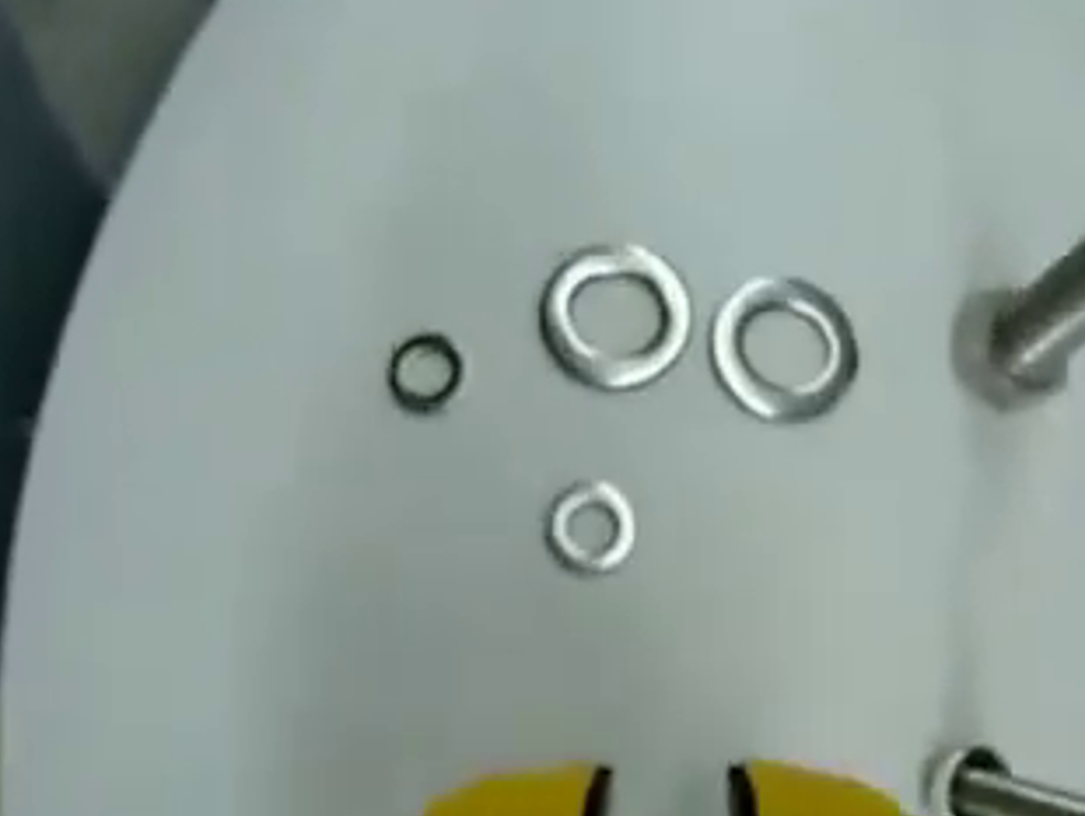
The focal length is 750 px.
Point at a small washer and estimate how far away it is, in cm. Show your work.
Pixel: (593, 523)
Edge pixels: (591, 481), (591, 576)
Apparent span = 576 - 481 = 95 px
True span ~ 2.0 cm
Depth = focal length * true span / apparent span = 750 * 2.0 / 95 = 15.8 cm
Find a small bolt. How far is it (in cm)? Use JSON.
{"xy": [1027, 803], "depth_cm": 11.4}
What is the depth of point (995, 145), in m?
0.20
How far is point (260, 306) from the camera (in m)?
0.17
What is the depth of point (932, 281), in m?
0.18
